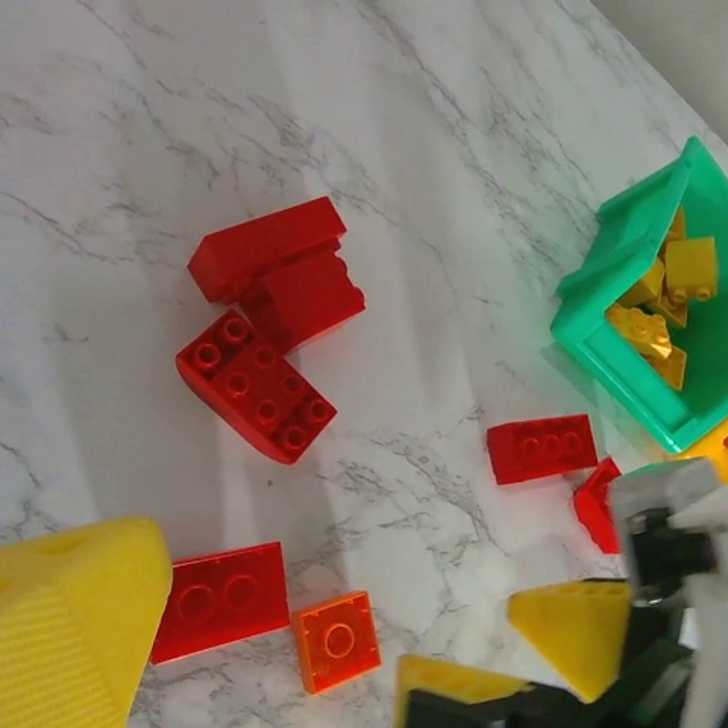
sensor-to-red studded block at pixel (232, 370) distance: 23.9 centimeters
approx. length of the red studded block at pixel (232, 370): 6.1 centimeters
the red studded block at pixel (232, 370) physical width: 3.4 centimeters
